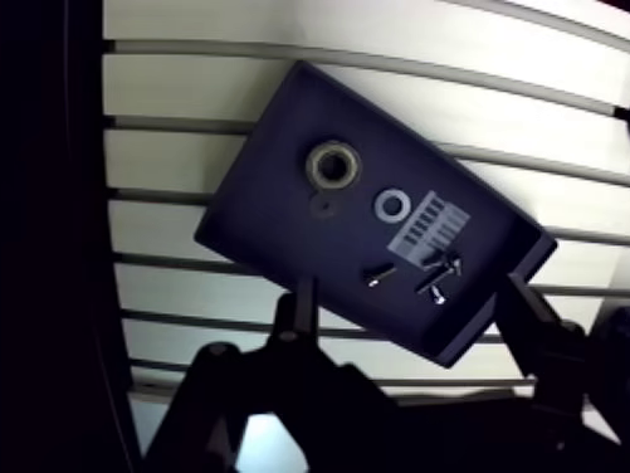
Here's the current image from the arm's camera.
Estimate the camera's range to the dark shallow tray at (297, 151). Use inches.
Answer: 11.7 inches
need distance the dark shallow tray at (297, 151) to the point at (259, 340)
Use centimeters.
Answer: 15.4 centimeters
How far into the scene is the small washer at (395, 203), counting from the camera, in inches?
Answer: 12.2 inches
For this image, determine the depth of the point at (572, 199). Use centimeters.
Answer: 32.0 centimeters
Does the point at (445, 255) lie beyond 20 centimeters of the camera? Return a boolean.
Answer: true
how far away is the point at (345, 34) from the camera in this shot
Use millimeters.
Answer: 270 millimeters
